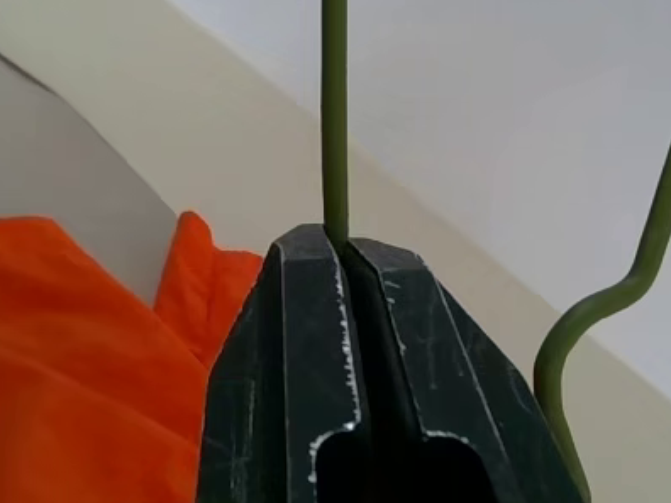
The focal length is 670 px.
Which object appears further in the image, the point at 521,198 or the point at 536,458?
the point at 521,198

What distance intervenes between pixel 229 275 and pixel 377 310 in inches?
11.60

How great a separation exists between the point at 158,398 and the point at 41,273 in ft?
0.243

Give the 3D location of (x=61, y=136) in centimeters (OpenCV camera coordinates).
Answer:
(-18.0, -7.6, 42.6)

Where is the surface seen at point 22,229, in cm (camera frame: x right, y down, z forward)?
(-13.9, -1.0, 28.7)

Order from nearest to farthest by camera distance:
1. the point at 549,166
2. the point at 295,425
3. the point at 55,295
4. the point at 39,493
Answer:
the point at 295,425 < the point at 39,493 < the point at 55,295 < the point at 549,166

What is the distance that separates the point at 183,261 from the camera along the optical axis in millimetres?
356

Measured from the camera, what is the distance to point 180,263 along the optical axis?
0.354 metres

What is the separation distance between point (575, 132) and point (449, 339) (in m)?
0.629

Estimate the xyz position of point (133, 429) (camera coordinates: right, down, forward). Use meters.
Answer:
(-0.068, 0.060, 0.225)

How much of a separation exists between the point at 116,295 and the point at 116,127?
22.4cm

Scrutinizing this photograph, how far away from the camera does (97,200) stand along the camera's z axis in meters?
0.390

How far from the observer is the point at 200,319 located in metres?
0.332

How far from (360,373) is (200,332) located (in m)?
0.271

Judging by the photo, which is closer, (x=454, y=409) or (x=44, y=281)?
(x=454, y=409)

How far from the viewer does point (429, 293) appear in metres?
0.074

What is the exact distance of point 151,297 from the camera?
1.146ft

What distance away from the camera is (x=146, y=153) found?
0.466 m

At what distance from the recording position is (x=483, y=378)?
66 millimetres

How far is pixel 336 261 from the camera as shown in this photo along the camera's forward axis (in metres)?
0.079

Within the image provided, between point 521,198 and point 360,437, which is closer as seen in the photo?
point 360,437

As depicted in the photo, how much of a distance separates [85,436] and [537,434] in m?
0.183

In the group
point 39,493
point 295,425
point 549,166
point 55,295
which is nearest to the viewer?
point 295,425
